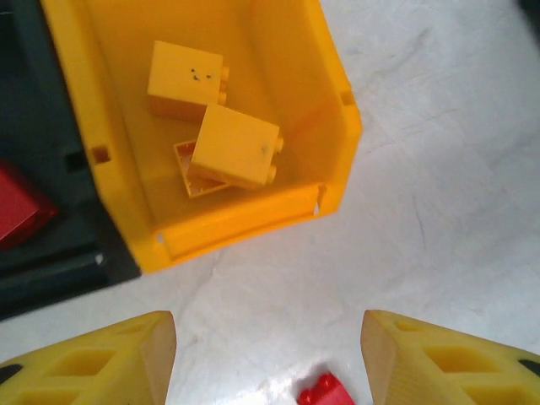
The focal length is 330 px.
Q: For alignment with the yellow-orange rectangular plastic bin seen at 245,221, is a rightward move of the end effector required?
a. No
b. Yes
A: a
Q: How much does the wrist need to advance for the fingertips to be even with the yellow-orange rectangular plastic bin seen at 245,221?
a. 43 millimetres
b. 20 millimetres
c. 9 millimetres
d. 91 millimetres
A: d
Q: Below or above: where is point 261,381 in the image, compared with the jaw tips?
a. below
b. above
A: a
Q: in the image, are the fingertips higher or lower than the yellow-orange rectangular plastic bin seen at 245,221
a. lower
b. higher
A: a
